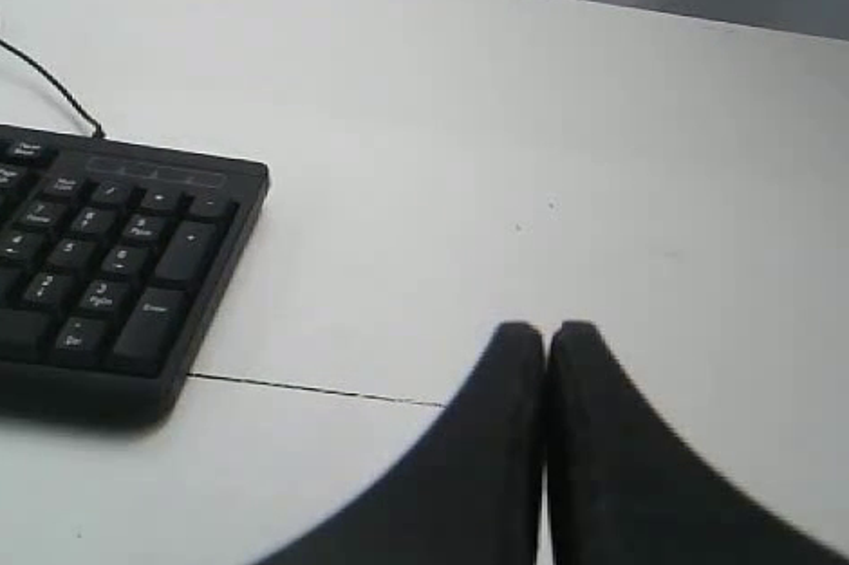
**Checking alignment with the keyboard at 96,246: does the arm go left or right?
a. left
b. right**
a. left

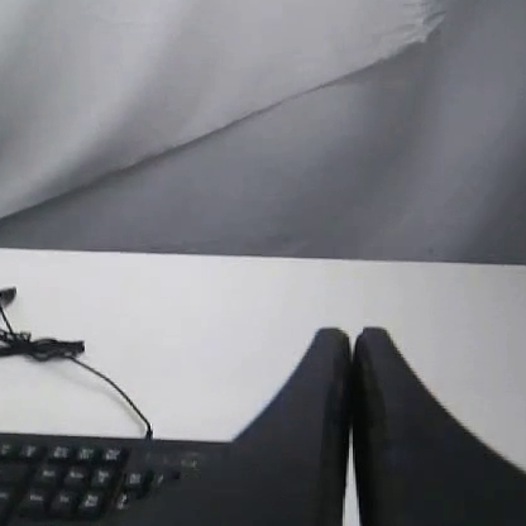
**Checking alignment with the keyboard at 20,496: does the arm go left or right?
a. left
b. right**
a. left

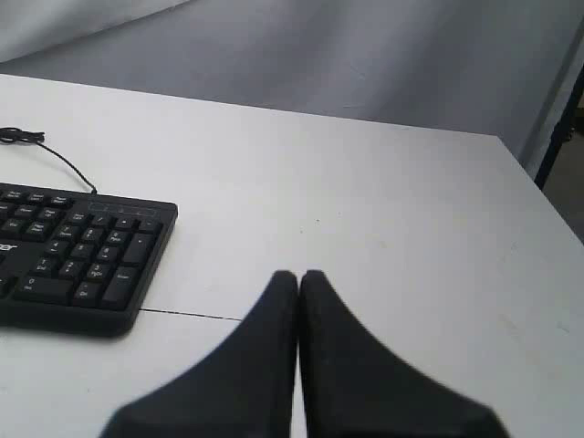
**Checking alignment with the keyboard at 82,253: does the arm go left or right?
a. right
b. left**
b. left

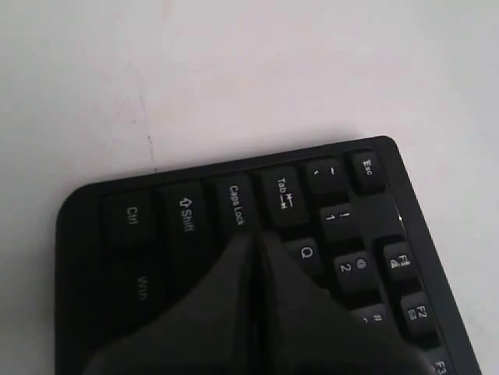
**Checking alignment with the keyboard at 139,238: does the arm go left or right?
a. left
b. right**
a. left

